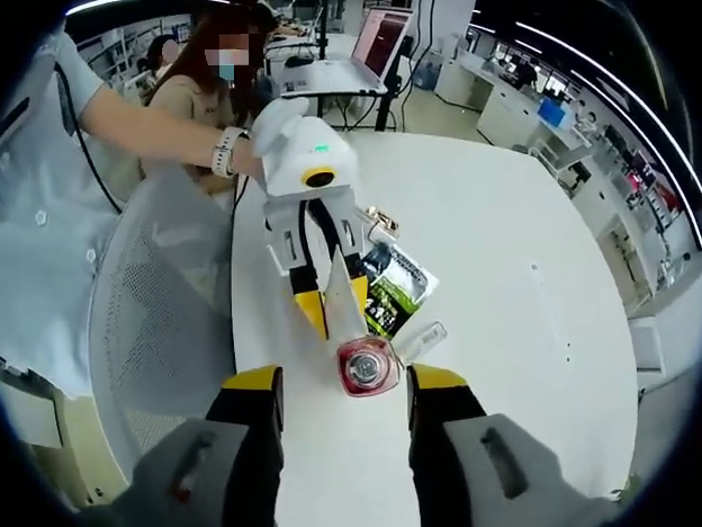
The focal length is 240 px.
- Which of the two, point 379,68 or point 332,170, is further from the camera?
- Point 379,68.
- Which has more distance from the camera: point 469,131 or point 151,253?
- Point 469,131.
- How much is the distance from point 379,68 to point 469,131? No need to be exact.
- 254 cm.
